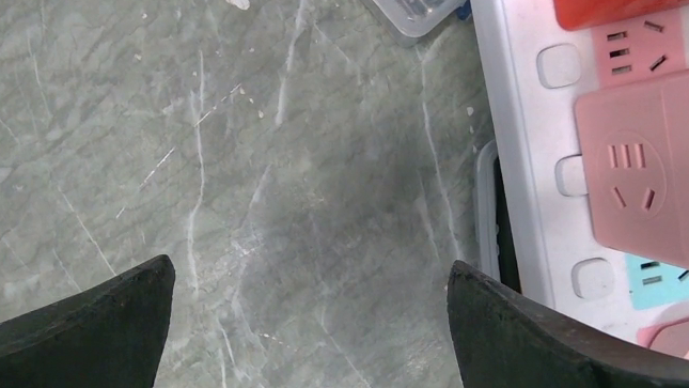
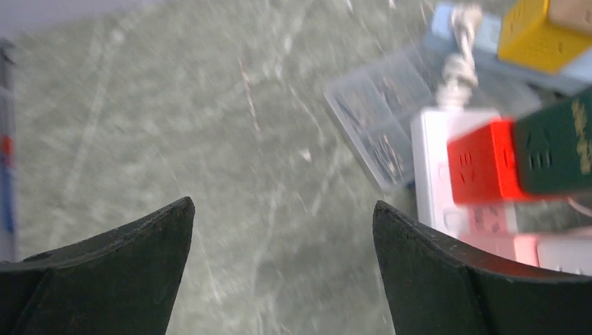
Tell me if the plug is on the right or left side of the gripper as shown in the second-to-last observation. Right.
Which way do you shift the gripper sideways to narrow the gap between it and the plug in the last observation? Right.
